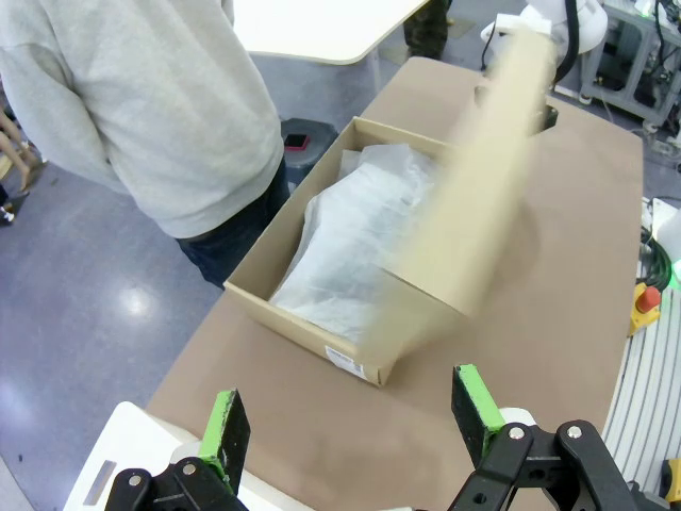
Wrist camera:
The depth of the box at <319, 331> is 409 mm.
Depth-wise, of pixel <55, 317> and pixel <394, 478>, the nearer is pixel <394, 478>.
From the lens, pixel <286, 95> is about 2228 mm away.
The picture puts pixel <264, 465> at a depth of 454 mm.
The additional distance from the camera to pixel <72, 416>, beyond pixel <138, 454>, is 1069 mm.
The vector from pixel <103, 445> to the box at <319, 331> has a length of 292 mm.
